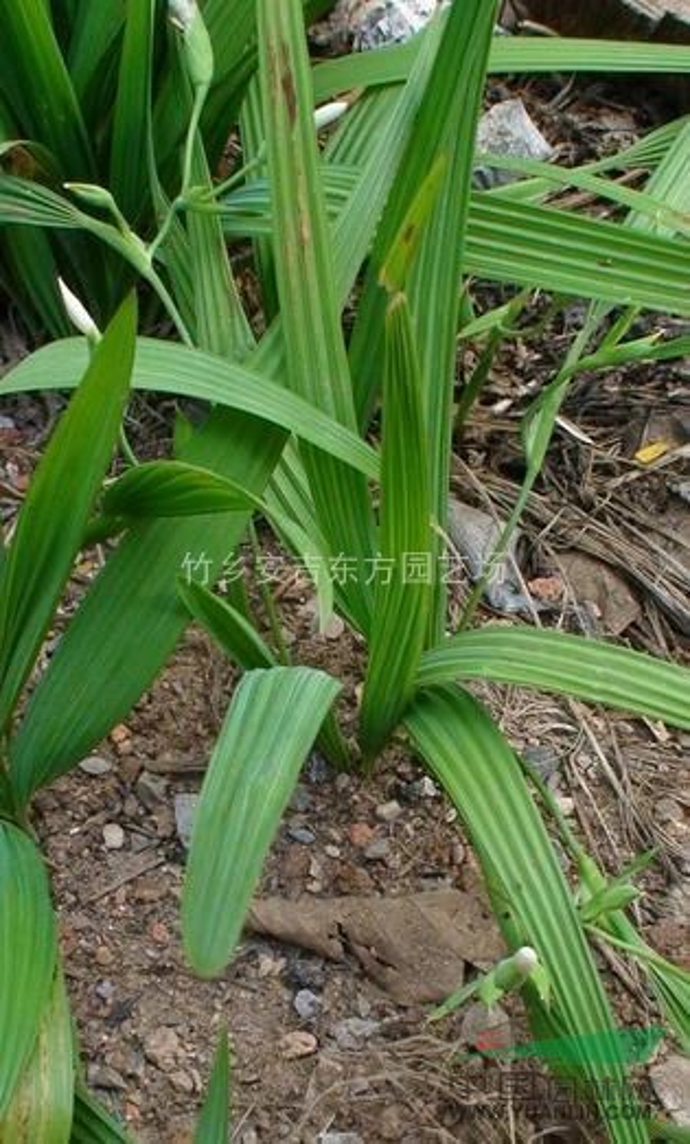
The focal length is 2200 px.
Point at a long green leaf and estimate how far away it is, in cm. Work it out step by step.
Location: (158, 553)
Opposite edges: (47, 776), (428, 40)
Size in pixels = sqrt((428 - 47)**2 + (776 - 40)**2) = 829 px
True size ~ 36.1 cm
Distance = focal length * true size / size in pixels = 2200 * 36.1 / 829 = 95.8 cm
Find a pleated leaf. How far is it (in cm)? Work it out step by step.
Location: (401, 540)
Opposite edges: (371, 754), (406, 299)
Size in pixels = sqrt((406 - 371)**2 + (754 - 299)**2) = 456 px
True size ~ 19.4 cm
Distance = focal length * true size / size in pixels = 2200 * 19.4 / 456 = 93.6 cm
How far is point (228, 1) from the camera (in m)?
1.14
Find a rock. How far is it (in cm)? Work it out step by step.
Location: (509, 141)
Opposite edges: (487, 187), (522, 101)
Size in pixels = sqrt((522 - 487)**2 + (187 - 101)**2) = 93 px
True size ~ 5.7 cm
Distance = focal length * true size / size in pixels = 2200 * 5.7 / 93 = 134.8 cm
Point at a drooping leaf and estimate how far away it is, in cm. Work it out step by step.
Location: (246, 803)
Opposite edges: (193, 967), (292, 669)
Size in pixels = sqrt((292 - 193)**2 + (967 - 669)**2) = 314 px
True size ~ 11.9 cm
Distance = focal length * true size / size in pixels = 2200 * 11.9 / 314 = 83.4 cm
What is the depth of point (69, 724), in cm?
95.4
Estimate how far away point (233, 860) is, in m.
0.81
